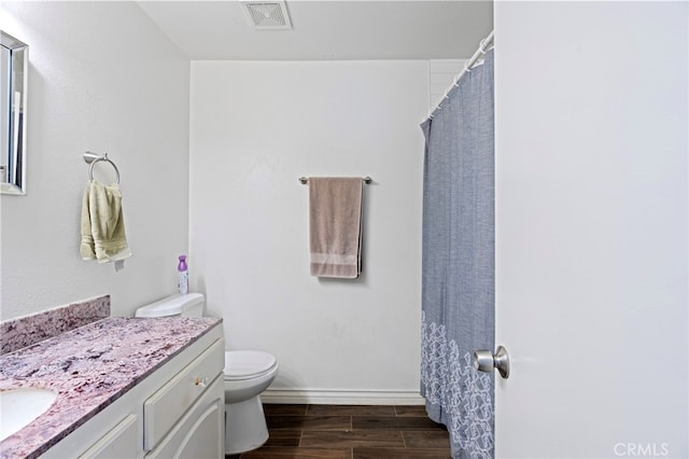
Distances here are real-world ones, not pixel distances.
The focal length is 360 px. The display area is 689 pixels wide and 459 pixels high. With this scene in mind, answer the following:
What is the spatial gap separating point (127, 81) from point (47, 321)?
1.15 meters

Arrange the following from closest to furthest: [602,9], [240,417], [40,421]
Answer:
[602,9] → [40,421] → [240,417]

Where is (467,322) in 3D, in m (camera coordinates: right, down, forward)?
(0.52, 0.39, 1.50)

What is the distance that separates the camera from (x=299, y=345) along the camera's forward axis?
239cm

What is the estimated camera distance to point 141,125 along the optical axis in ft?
6.11

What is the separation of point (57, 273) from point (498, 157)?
153 centimetres

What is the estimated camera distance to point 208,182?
7.90 ft

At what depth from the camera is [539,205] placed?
0.58 meters

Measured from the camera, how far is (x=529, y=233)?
62 centimetres

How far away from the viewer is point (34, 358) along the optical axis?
3.46 ft

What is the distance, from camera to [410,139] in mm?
2375

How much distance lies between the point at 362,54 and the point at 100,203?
1.73m

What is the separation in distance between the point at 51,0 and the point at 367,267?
1960mm

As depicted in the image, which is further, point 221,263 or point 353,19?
point 221,263

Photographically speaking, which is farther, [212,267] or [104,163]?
[212,267]

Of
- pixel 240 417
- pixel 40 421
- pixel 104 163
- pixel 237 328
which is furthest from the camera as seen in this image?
pixel 237 328

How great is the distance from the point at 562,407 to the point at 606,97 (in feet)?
1.39

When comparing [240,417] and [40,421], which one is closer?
[40,421]

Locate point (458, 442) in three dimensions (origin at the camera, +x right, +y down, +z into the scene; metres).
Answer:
(0.51, 0.96, 1.61)

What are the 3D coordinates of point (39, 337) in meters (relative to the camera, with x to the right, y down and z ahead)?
(-1.04, 0.37, 1.22)

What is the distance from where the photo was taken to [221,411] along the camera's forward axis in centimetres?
149

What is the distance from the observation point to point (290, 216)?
240cm

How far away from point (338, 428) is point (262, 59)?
7.74ft
